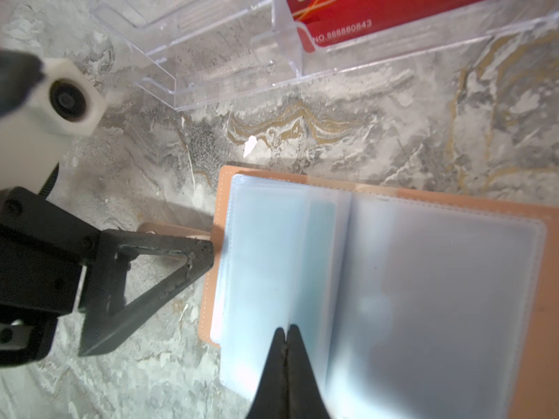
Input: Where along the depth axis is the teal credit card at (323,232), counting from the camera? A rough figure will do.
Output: approx. 11 cm
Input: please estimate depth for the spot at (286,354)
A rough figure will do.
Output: approx. 8 cm
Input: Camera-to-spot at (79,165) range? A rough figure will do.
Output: approx. 24 cm
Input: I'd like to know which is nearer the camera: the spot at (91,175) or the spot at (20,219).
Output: the spot at (20,219)
